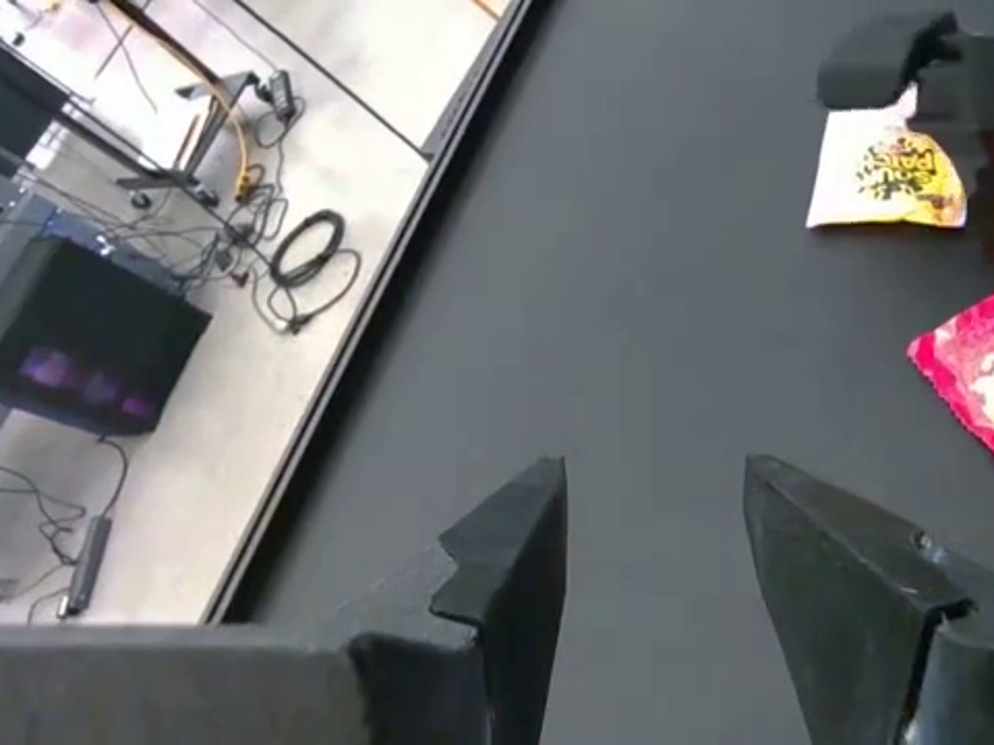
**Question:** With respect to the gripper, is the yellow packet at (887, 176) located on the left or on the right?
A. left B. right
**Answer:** B

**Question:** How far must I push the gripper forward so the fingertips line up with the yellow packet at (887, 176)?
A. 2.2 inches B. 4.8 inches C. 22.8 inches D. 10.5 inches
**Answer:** D

